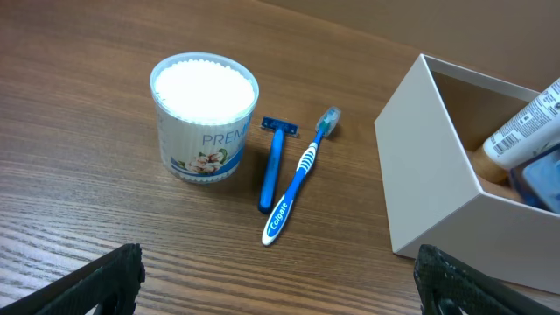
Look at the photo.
Q: How far from the camera would you say the spot at (334, 90) is, in cm?
A: 40.1 cm.
Q: Estimate the true distance between the spot at (334, 90) and the spot at (200, 22). (in cm)
A: 23.1 cm.
Q: If I'm looking through this camera, how far away is the spot at (164, 210), in cm?
A: 22.5 cm.
Q: How far is the spot at (164, 210) located from the spot at (79, 233), in cm?
A: 5.7 cm.
Q: At what distance from the camera does the spot at (388, 138) appear, in cm?
A: 31.9 cm.
Q: Guess how far the spot at (200, 22) is from the lens. (in cm)
A: 43.3 cm.
Q: Measure the spot at (545, 234) to the spot at (388, 138), straight line. (in cm)
A: 15.7 cm.
